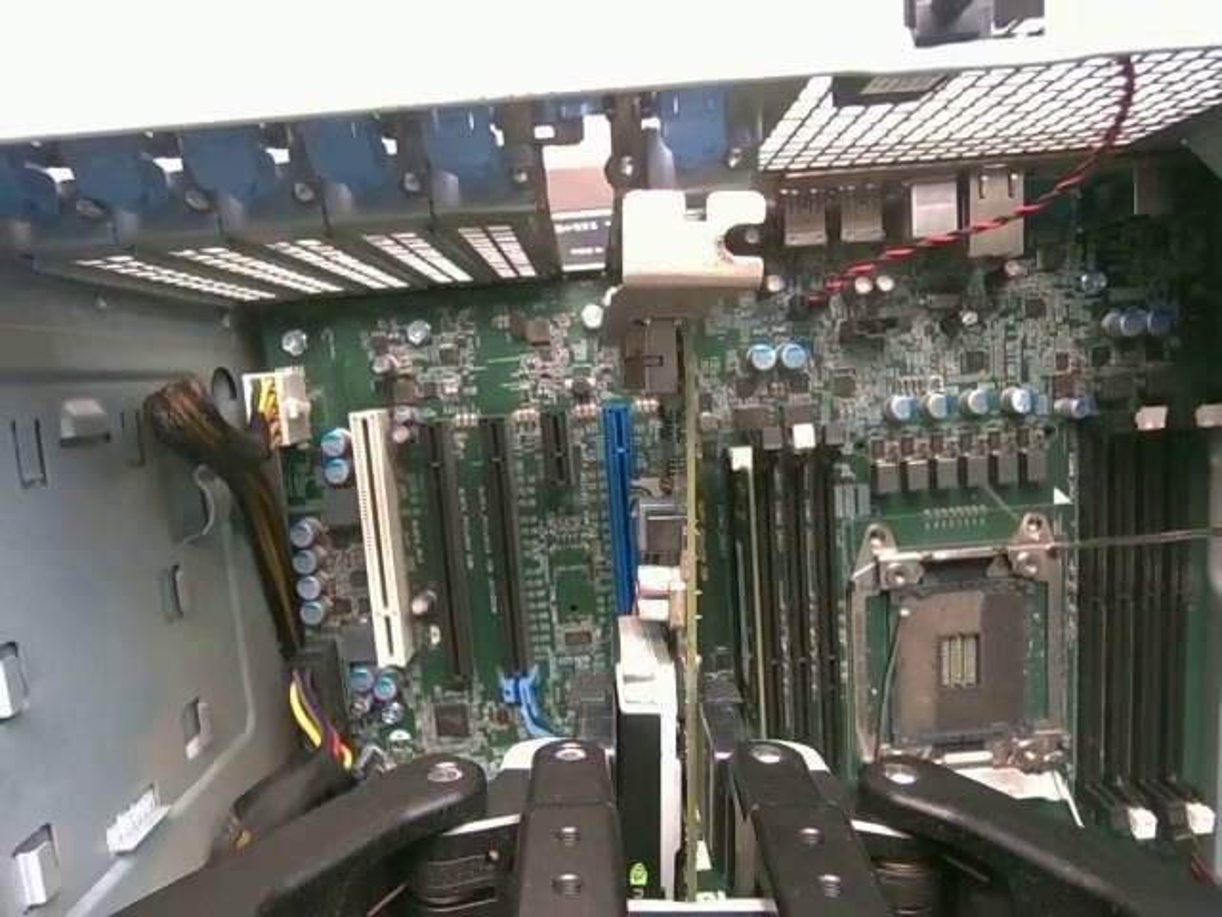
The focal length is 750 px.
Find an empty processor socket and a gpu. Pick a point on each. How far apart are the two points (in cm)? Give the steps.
Empty processor socket: pixel (959, 660), depth ≈ 26.7 cm
Gpu: pixel (650, 726), depth ≈ 12.8 cm
Gap across the image ≈ 12.1 cm
Depth gap = 26.7 - 12.8 = 13.9 cm
Total distance = √(gap across the image² + depth gap²) = √(12.1² + 13.9²) = 18.4 cm
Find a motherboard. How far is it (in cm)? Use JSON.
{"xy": [917, 383], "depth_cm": 25.6}
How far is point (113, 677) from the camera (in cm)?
17.4
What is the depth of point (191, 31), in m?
0.098
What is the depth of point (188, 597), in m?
0.208
